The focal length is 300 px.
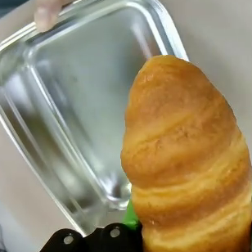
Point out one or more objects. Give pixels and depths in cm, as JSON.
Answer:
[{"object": "bread", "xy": [187, 172], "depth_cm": 9.7}]

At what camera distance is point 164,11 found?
0.154 metres

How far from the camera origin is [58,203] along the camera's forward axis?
221 mm

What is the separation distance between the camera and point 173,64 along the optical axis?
10.5 centimetres

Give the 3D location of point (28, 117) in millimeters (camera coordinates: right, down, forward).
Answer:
(-74, -6, 215)

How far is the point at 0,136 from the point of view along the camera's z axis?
261 mm

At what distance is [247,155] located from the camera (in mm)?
107

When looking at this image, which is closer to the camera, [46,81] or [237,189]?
[237,189]

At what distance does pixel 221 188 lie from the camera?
98 mm

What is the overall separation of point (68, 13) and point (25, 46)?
0.189ft

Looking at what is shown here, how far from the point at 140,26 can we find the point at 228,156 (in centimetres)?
13.9

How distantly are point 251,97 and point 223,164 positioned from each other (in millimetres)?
149

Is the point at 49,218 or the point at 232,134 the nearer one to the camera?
the point at 232,134

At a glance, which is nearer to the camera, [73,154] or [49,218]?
[73,154]

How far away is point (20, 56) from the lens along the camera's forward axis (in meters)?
0.208

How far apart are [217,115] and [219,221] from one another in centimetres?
3.8

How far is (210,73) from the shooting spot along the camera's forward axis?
8.66 inches

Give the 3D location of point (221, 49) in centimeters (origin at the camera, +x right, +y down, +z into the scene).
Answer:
(7.2, -5.8, 21.1)
